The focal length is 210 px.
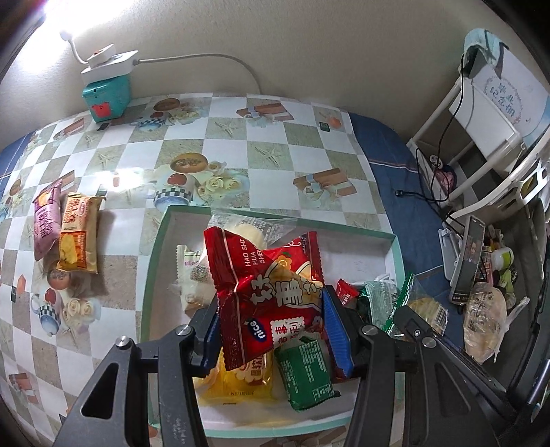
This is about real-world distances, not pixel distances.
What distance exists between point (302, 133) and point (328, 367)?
0.34 meters

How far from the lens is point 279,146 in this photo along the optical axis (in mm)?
305

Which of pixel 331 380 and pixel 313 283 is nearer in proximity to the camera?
pixel 313 283

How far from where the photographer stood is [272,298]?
0.315ft

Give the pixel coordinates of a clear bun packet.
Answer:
(247, 230)

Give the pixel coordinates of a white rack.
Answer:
(481, 113)

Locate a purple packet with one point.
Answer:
[46,223]

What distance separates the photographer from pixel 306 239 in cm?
14.0

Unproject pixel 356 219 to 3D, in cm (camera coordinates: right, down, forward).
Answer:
(11.9, -2.4, 28.6)

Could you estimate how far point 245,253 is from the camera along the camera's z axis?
9.7 centimetres

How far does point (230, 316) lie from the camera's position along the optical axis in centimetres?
8.8

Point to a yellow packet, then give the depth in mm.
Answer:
[240, 381], 136 mm

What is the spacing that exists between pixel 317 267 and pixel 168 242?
15.9 centimetres

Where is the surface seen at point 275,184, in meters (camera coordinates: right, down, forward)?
(0.001, -0.068, 0.273)

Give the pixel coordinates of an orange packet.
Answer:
(77, 240)

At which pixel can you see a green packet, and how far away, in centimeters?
(306, 374), 16.4 centimeters

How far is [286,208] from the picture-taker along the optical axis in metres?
0.26

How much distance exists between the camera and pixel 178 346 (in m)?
0.06

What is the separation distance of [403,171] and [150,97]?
549 mm

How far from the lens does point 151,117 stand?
28.3 cm

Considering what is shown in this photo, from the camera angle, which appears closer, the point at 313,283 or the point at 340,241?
the point at 313,283

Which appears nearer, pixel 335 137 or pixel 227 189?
pixel 227 189

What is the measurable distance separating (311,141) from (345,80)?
19.1 centimetres
